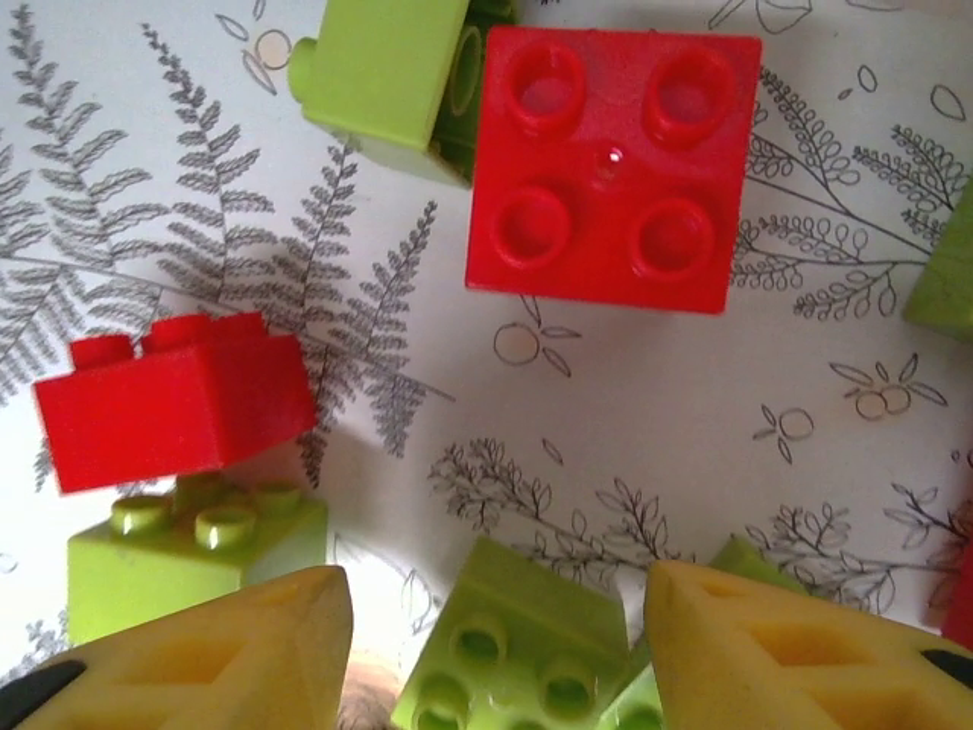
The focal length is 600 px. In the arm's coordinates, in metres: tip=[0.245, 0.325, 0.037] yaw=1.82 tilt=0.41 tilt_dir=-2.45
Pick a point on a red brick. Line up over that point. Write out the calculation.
Red brick: at (608, 160)
Going straight down, the gripper lands at: (508, 565)
Error right in the picture ~ 0.017 m
Error up in the picture ~ 0.060 m
Picture right, in the arm's axes = (cos(yaw), sin(yaw)) = (cos(1.82), sin(1.82)) = (-0.247, 0.969)
Picture up, in the arm's axes = (-sin(yaw), cos(yaw)) = (-0.969, -0.247)
Move = error right * picture right + error up * picture up = 0.017 * (-0.247, 0.969) + 0.060 * (-0.969, -0.247) = (-0.062, 0.002) m
Goal = tip + move = (0.245, 0.325) + (-0.062, 0.002) = (0.183, 0.327) m
Distance to move = sqrt((-0.062)**2 + 0.002**2) = 0.062 m
Already lined up (within 0.02 m)? 0.062 >= 0.02, so no
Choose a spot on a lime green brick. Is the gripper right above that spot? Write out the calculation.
Lime green brick: at (510, 654)
Going straight down, the gripper lands at: (508, 565)
Error right in the picture ~ 0.001 m
Error up in the picture ~ -0.014 m
Picture right, in the arm's axes = (cos(yaw), sin(yaw)) = (cos(1.82), sin(1.82)) = (-0.247, 0.969)
Picture up, in the arm's axes = (-sin(yaw), cos(yaw)) = (-0.969, -0.247)
Move = error right * picture right + error up * picture up = 0.001 * (-0.247, 0.969) + (-0.014) * (-0.969, -0.247) = (0.013, 0.004) m
Goal = tip + move = (0.245, 0.325) + (0.013, 0.004) = (0.258, 0.329) m
Distance to move = sqrt(0.013**2 + 0.004**2) = 0.014 m
Lined up (within 0.02 m)? 0.014 < 0.02, so yes
